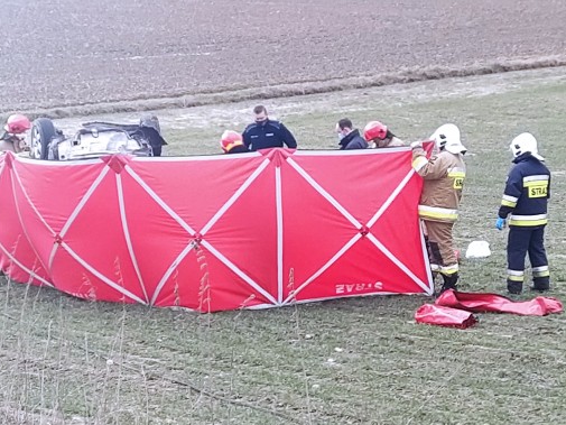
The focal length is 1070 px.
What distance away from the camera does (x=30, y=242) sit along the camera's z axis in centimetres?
1186

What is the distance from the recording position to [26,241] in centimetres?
1198

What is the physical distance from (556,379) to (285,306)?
3257 mm

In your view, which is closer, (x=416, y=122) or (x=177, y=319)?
(x=177, y=319)

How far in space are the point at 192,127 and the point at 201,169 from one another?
1194cm

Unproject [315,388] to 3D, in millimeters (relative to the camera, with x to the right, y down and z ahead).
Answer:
(259, 1403, 8533)

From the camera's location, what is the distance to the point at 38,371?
734 centimetres

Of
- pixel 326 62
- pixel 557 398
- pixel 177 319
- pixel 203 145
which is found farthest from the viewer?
pixel 326 62

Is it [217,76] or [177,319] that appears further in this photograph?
[217,76]

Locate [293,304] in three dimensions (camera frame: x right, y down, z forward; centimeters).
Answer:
(10, 94, 1099)

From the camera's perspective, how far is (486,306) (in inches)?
412

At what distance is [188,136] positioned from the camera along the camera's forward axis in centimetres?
2156

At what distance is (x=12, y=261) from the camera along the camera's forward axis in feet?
40.0

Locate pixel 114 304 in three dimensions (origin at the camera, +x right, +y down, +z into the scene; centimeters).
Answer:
(-175, 96, 1121)

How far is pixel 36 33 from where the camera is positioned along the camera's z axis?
124 feet

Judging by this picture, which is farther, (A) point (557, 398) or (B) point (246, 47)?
(B) point (246, 47)

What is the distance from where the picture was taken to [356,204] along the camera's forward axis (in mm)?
10932

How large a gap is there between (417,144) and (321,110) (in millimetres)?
13663

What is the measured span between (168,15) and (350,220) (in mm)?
34064

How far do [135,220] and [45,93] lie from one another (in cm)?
1599

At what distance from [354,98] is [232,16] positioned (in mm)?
17621

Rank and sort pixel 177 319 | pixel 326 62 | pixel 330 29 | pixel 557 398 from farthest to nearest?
pixel 330 29
pixel 326 62
pixel 177 319
pixel 557 398

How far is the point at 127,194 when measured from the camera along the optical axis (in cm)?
1093
